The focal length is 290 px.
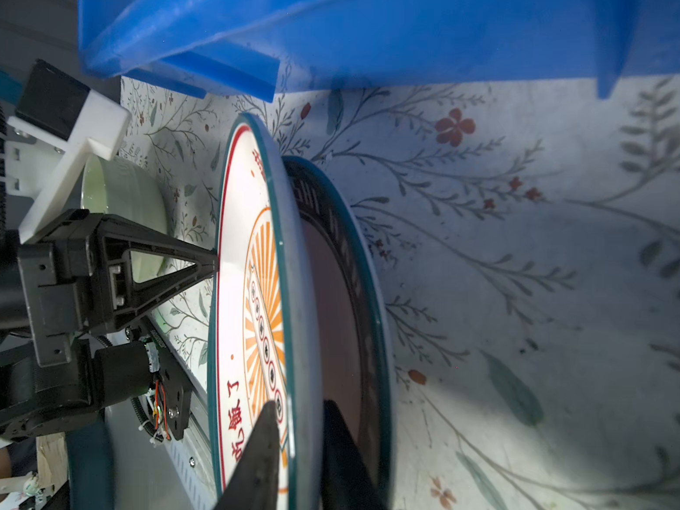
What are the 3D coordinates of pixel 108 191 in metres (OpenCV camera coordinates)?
(-0.218, -0.056, 0.247)

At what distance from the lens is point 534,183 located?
0.109 m

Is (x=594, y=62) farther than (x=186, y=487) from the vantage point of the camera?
No

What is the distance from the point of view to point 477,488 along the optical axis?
0.407 ft

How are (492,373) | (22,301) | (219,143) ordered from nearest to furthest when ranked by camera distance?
(492,373), (22,301), (219,143)

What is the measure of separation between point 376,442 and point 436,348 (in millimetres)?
58

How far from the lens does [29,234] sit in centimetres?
13.6

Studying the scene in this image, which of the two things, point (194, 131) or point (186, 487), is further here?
point (186, 487)

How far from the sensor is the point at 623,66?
9.0 centimetres

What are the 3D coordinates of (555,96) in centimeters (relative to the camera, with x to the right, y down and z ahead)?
(6.9, -4.9, 10.5)

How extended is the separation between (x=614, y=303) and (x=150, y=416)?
1.584ft

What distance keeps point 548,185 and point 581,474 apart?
8.7cm

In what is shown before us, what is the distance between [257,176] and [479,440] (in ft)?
0.486

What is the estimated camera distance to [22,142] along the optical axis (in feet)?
0.462

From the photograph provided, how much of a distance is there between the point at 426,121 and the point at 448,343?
88mm

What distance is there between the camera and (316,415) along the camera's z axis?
0.220ft

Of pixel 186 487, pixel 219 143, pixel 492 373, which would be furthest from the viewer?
pixel 186 487

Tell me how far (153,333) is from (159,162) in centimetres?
20.6

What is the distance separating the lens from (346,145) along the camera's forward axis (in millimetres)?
157

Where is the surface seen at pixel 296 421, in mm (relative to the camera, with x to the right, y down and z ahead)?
(-10, 35, 65)

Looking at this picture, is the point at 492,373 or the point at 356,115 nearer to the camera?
the point at 492,373

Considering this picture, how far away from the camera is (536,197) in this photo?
109 millimetres

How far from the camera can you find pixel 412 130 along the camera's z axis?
135 mm
